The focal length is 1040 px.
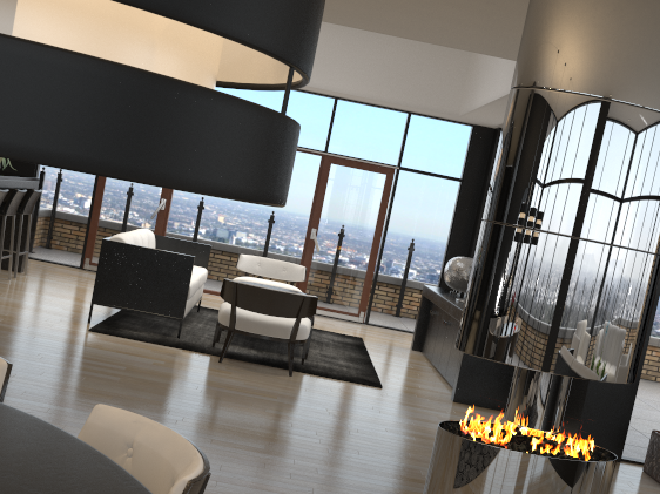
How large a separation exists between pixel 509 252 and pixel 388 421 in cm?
304

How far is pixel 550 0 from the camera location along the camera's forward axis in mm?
4499

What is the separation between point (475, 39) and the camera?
289 inches

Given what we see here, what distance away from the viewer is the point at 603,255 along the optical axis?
4479mm

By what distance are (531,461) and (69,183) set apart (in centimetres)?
965

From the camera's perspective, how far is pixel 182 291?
352 inches

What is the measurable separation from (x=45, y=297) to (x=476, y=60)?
220 inches

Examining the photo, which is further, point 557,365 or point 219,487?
point 219,487

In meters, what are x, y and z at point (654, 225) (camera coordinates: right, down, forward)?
(1.42, -0.09, 4.59)

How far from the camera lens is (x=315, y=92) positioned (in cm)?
1305

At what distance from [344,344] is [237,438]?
4926 millimetres

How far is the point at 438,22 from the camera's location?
7.01 m

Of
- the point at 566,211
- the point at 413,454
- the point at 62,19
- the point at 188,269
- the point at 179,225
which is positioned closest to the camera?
the point at 62,19

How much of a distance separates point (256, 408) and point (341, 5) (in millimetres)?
2760

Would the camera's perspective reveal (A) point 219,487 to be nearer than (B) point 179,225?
Yes

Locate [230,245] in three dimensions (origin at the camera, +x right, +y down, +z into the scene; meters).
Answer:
(-1.44, -0.01, 14.98)

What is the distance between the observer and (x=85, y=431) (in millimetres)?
2638

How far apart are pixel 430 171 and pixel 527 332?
8.85 metres

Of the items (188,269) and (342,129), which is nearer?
(188,269)

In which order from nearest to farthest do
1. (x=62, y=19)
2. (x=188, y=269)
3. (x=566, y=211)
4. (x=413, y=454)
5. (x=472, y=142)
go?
(x=62, y=19) → (x=566, y=211) → (x=413, y=454) → (x=188, y=269) → (x=472, y=142)

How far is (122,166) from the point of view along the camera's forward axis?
60 cm

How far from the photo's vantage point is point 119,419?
2614 millimetres

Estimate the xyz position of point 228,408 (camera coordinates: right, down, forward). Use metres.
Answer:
(-0.66, 1.05, 6.64)
